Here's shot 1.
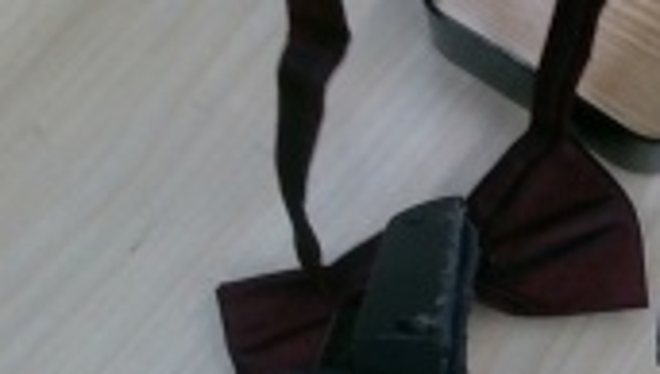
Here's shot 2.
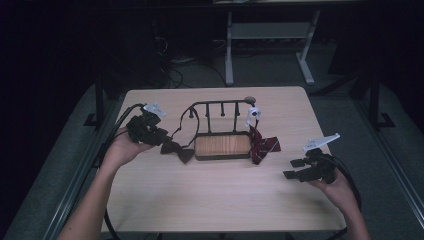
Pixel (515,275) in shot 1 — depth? 23.8 cm.
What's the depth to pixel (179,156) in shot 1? 27.5 cm.
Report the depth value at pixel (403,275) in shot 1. 8.7 cm.
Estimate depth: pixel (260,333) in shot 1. 25.0 cm.
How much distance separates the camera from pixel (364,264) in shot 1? 24.9 cm.
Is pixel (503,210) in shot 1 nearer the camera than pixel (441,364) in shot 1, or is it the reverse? Pixel (441,364) in shot 1.
